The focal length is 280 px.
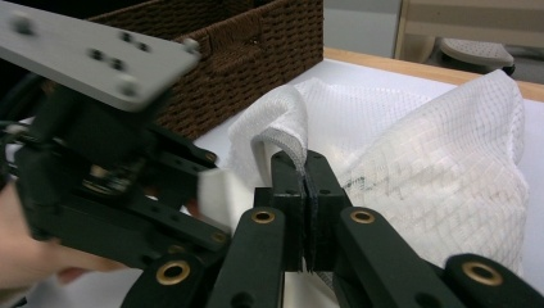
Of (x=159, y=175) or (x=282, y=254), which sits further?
(x=159, y=175)

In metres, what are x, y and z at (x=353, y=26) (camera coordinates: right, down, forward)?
(0.417, -0.648, 1.412)

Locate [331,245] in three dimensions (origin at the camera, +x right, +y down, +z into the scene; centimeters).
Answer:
(1.7, 2.6, 7.8)

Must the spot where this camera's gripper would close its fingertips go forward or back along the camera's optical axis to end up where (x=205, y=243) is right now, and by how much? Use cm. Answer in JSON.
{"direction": "forward", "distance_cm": 2.0}

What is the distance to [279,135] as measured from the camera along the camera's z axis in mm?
105

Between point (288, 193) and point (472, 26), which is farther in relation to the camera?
point (472, 26)

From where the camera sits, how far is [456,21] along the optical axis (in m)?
1.137

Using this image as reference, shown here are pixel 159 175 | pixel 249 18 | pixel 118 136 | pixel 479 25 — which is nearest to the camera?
pixel 118 136

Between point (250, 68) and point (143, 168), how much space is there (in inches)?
10.27

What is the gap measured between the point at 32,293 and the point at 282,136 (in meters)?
0.252

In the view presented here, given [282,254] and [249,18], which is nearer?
[282,254]

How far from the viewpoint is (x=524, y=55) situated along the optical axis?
155.6cm

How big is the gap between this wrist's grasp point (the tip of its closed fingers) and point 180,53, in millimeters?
70

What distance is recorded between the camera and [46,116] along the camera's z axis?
0.353ft

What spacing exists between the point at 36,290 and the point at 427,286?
28.6 cm

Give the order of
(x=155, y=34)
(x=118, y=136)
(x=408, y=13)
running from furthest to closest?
(x=408, y=13) → (x=155, y=34) → (x=118, y=136)

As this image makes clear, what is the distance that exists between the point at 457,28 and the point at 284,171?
140.1cm

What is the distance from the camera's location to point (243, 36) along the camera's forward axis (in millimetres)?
342

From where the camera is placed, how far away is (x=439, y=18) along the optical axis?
1.167 m

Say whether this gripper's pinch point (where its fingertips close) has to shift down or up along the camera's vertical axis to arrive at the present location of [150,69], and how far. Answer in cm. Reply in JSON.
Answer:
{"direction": "up", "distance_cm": 3.8}

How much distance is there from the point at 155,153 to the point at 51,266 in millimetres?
73

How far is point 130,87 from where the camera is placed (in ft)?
0.300

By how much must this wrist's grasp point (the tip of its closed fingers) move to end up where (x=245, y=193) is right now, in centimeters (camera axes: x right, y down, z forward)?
(-2.0, 1.1, 1.3)

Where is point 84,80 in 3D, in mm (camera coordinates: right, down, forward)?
(-59, -23, 88)

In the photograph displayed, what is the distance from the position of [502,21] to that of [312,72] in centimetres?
107.2

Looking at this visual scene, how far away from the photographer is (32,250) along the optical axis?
129 mm

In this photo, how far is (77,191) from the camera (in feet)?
0.389
